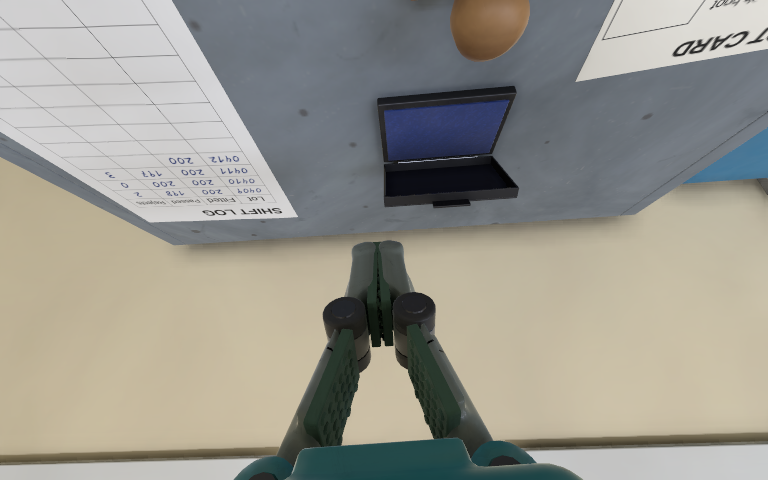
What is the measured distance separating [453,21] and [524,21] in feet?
0.094

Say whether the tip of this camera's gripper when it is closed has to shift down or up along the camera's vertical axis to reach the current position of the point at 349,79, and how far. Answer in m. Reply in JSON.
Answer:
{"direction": "up", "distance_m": 0.139}

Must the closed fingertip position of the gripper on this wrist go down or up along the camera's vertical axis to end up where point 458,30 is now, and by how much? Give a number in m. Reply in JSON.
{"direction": "up", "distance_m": 0.106}

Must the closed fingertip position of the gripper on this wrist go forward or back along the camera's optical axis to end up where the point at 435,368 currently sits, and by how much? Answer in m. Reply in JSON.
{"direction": "back", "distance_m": 0.057}

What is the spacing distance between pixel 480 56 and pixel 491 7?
18 mm

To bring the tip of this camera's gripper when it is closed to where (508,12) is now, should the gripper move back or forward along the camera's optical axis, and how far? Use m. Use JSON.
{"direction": "back", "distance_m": 0.024}

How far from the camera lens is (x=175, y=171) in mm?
308

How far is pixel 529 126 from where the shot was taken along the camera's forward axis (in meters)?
0.269

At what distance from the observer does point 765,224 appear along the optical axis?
17.68 inches

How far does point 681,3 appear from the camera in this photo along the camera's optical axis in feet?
0.587

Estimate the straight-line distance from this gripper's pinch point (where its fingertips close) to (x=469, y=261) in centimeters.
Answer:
35.3

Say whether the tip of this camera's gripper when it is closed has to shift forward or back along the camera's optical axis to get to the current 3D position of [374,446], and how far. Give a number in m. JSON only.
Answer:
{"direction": "back", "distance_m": 0.080}

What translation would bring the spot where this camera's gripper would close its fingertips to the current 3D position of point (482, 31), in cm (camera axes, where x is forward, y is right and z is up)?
(-1.9, 4.2, 10.2)

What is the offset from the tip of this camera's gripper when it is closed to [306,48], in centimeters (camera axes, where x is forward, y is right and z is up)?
(6.0, -5.0, 14.8)

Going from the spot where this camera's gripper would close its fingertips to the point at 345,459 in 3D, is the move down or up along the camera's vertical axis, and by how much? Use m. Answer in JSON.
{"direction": "down", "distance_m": 0.023}

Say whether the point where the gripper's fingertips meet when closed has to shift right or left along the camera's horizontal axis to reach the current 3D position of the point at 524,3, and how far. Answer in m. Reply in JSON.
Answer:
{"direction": "right", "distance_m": 0.057}

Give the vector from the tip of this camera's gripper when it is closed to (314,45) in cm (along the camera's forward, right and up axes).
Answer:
(5.9, -4.5, 14.9)

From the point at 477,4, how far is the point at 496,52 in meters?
0.021

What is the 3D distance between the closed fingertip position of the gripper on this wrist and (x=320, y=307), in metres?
0.339

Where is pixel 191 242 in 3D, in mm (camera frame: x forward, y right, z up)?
(477, -319, -4)
